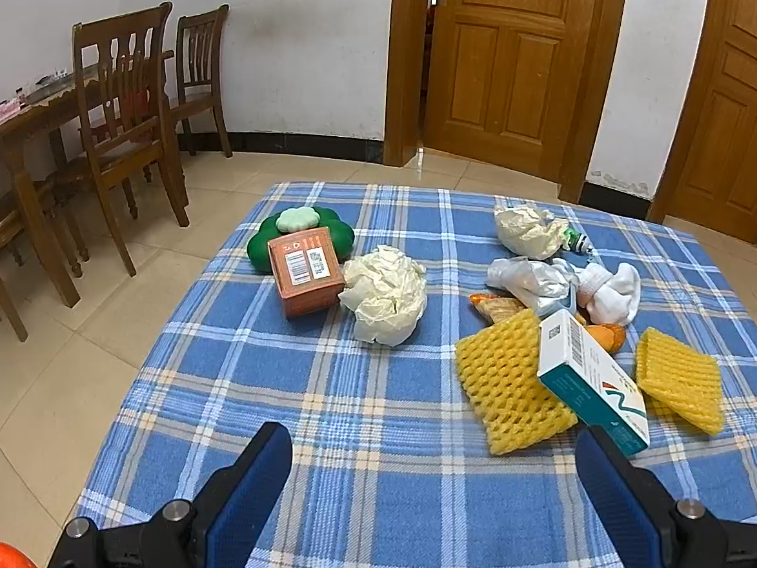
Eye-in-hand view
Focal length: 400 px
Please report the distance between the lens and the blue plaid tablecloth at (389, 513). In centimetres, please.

Looks like 18.7 cm.

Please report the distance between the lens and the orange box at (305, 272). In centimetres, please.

Looks like 24.8 cm.

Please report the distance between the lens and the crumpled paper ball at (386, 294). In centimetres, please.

Looks like 25.2 cm.

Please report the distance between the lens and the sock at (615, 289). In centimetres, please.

Looks like 29.2 cm.

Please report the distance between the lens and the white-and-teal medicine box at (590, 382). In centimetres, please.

Looks like 19.0 cm.

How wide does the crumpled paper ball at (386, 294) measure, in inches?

About 2.2 in, judging by the image.

